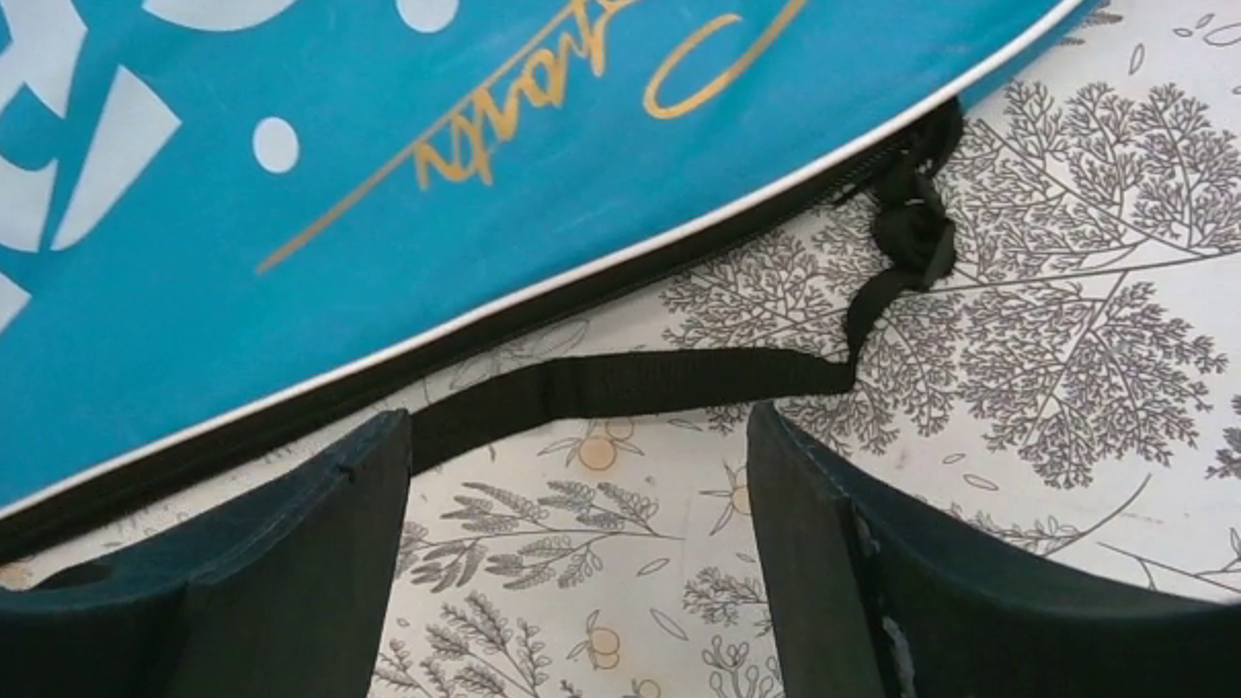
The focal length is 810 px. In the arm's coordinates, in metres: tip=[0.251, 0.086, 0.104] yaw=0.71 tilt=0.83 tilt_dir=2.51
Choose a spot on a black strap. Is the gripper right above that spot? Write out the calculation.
Black strap: pixel (647, 382)
Spot straight below the gripper: (657, 368)
Error right in the picture ≈ -0.003 m
Error up in the picture ≈ -0.004 m
Picture right, in the arm's axes = (cos(yaw), sin(yaw)) = (cos(0.71), sin(0.71)) = (0.758, 0.652)
Picture up, in the arm's axes = (-sin(yaw), cos(yaw)) = (-0.652, 0.758)
Move = error right * picture right + error up * picture up = -0.003 * (0.758, 0.652) + (-0.004) * (-0.652, 0.758) = (0.000, -0.005) m
Goal = tip + move = (0.251, 0.086) + (0.000, -0.005) = (0.251, 0.081) m
Length of the move = sqrt(0.000^2 + (-0.005)^2) = 0.005 m
Lined up (within 0.02 m)? 0.005 < 0.02, so yes
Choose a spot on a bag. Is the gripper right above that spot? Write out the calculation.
Bag: pixel (312, 109)
Spot straight below the gripper: (657, 368)
Error right in the picture ≈ -0.096 m
Error up in the picture ≈ 0.074 m
Picture right, in the arm's axes = (cos(yaw), sin(yaw)) = (cos(0.71), sin(0.71)) = (0.758, 0.652)
Picture up, in the arm's axes = (-sin(yaw), cos(yaw)) = (-0.652, 0.758)
Move = error right * picture right + error up * picture up = -0.096 * (0.758, 0.652) + 0.074 * (-0.652, 0.758) = (-0.121, -0.007) m
Goal = tip + move = (0.251, 0.086) + (-0.121, -0.007) = (0.130, 0.079) m
Length of the move = sqrt((-0.121)^2 + (-0.007)^2) = 0.121 m
Lined up (within 0.02 m)? 0.121 >= 0.02, so no
